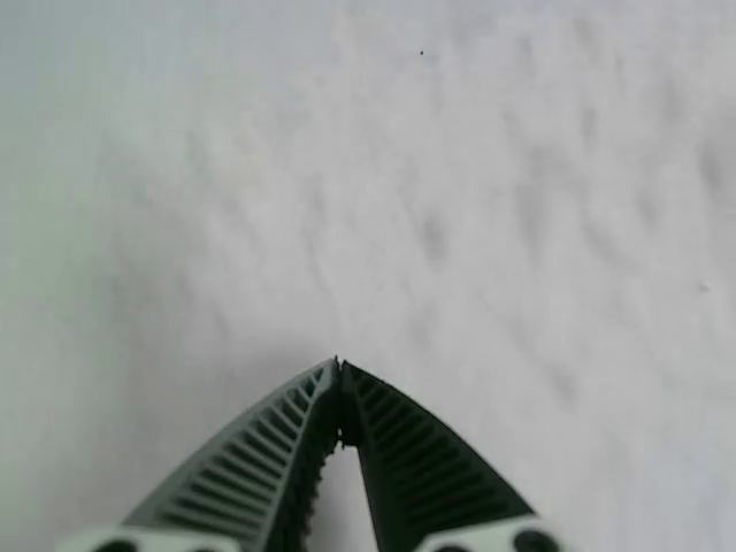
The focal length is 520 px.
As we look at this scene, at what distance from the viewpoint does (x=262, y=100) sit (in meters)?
0.183

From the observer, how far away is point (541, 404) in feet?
0.450

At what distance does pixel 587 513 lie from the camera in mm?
129

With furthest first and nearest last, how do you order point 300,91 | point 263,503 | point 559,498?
point 300,91 > point 559,498 > point 263,503

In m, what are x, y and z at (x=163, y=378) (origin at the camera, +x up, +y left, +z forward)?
(-0.032, 0.064, 0.162)

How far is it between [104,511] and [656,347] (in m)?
0.163

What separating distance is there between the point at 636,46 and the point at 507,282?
84mm

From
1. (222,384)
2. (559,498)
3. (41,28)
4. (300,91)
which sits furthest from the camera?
(41,28)

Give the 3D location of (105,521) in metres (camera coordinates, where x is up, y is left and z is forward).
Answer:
(-0.073, 0.078, 0.154)

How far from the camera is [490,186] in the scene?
0.156 metres

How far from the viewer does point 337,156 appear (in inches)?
6.70

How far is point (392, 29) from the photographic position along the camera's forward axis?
0.179 meters

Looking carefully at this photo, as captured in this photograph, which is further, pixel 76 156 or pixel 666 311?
pixel 76 156

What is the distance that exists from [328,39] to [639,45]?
0.101 m

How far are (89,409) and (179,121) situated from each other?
10.3 cm

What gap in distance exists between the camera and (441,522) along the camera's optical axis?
8.4cm

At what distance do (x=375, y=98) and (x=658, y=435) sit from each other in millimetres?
129

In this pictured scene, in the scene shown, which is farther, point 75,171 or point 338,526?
point 75,171

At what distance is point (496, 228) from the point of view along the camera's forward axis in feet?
0.500

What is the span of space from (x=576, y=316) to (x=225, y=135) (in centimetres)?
12.9

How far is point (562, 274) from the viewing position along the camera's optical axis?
0.145 meters

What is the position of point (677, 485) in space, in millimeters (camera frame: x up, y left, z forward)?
(-51, -75, 126)

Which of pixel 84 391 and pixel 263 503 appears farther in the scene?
pixel 84 391
